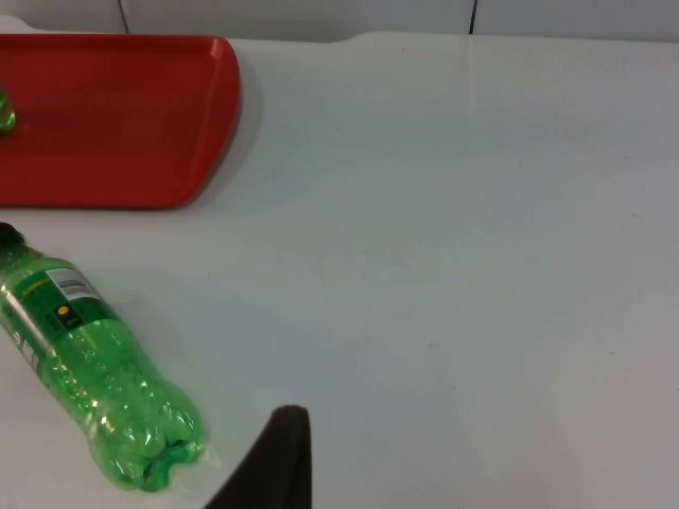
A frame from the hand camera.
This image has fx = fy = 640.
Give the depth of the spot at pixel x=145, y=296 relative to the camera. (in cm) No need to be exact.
49 centimetres.
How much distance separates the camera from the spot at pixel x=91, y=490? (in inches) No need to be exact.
16 inches.
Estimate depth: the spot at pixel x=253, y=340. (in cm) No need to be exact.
46 centimetres.
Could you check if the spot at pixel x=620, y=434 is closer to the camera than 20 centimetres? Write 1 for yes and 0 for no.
0
